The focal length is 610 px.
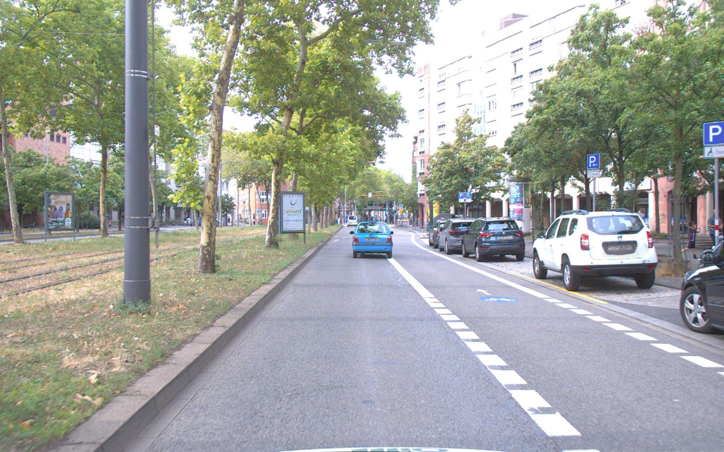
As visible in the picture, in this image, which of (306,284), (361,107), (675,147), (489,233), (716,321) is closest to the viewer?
(716,321)

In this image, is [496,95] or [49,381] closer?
[49,381]

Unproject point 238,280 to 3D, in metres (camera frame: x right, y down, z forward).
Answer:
(-2.64, 1.13, 12.47)

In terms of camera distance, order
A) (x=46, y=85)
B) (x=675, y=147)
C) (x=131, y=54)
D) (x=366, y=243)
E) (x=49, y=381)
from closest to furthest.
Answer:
1. (x=49, y=381)
2. (x=131, y=54)
3. (x=675, y=147)
4. (x=366, y=243)
5. (x=46, y=85)

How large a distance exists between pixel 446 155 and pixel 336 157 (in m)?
9.38

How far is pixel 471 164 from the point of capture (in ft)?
159

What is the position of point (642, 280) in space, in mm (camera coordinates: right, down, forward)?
(5989, 1207, 13262)

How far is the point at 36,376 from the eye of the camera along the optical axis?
16.1 ft

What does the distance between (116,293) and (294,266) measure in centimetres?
709

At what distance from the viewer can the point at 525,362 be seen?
653 cm

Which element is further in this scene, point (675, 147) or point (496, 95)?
point (496, 95)

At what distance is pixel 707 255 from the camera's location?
25.4 feet

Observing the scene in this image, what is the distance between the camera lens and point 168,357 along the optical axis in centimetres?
586

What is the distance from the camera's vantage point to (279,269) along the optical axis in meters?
15.3

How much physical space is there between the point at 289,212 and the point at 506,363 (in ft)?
79.7

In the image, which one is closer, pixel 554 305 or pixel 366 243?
pixel 554 305

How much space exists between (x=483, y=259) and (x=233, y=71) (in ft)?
39.0

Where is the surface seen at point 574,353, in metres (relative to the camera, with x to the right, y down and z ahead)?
(2.38, 1.44, 7.03)

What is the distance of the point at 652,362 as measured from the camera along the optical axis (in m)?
6.62

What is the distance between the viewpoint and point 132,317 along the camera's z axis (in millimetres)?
7660

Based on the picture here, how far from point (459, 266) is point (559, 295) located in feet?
24.2

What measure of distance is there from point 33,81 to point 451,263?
61.1 ft

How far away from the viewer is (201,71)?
13.3m
